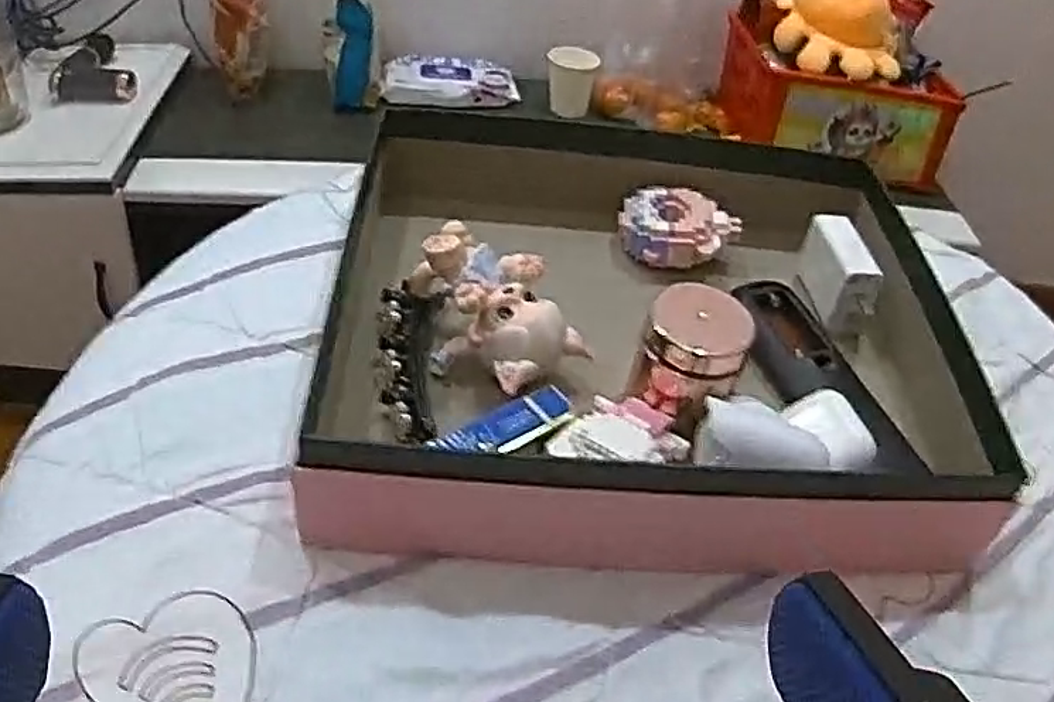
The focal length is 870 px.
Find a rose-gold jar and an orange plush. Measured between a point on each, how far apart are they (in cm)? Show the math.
Rose-gold jar: pixel (692, 351), depth ≈ 32.5 cm
Orange plush: pixel (842, 13), depth ≈ 101.6 cm
Difference across the image ≈ 64.9 cm
Depth difference = 101.6 − 32.5 = 69.1 cm
Straight-line distance = √(difference across the image² + depth difference²) = √(64.9² + 69.1²) = 94.8 cm
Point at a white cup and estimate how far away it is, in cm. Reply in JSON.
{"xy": [575, 71], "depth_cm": 118.0}
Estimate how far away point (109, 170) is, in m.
1.042
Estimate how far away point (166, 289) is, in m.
0.436
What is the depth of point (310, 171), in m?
1.096
